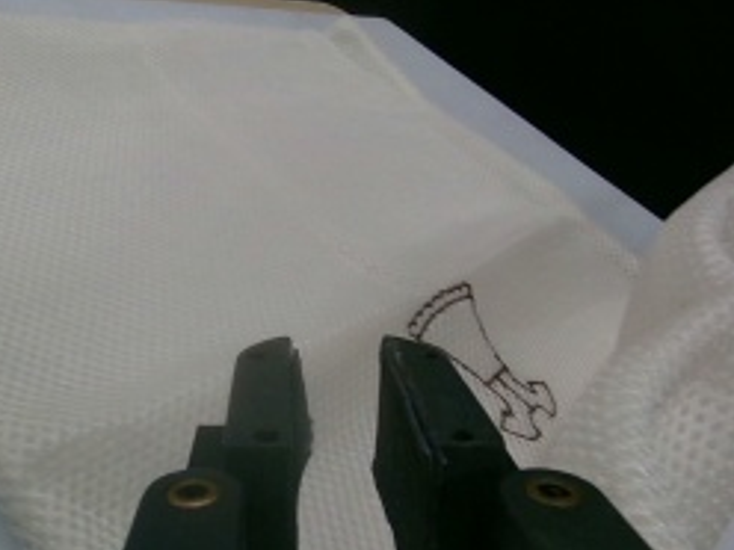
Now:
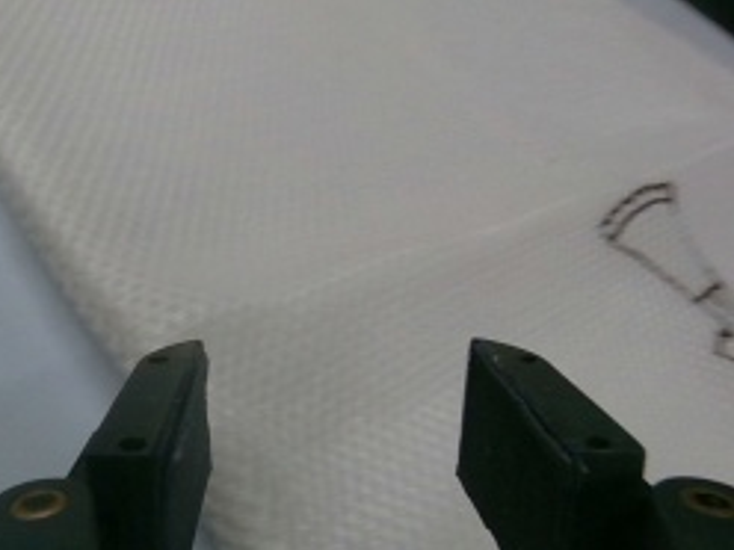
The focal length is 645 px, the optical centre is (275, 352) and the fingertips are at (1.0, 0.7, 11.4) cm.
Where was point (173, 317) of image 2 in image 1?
[30, 446]
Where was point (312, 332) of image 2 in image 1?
[152, 445]
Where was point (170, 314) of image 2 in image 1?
[27, 444]
